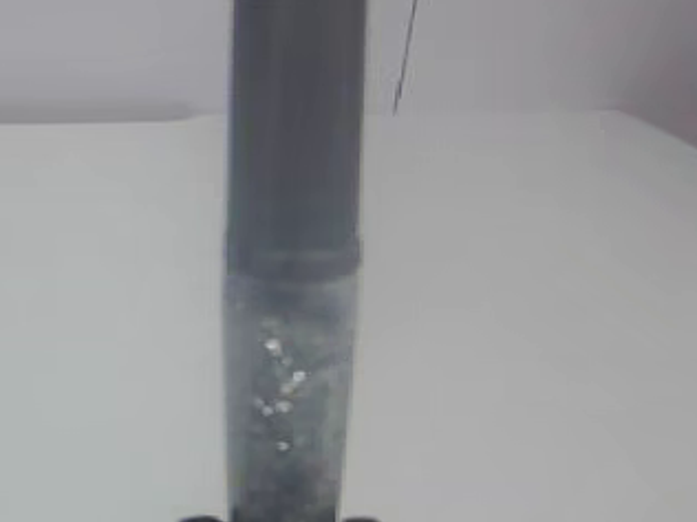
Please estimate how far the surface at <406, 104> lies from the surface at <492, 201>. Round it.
8 inches
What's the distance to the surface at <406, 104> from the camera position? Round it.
37 inches
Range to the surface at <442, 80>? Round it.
37 inches
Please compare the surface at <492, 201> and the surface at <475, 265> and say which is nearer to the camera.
the surface at <475, 265>
